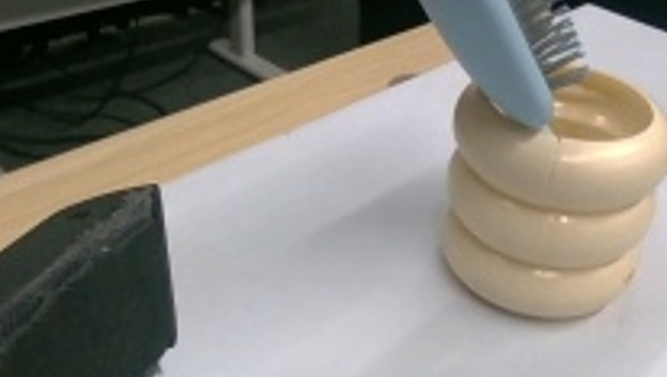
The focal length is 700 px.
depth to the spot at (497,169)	0.29 meters
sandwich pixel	not in frame
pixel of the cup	(552,204)
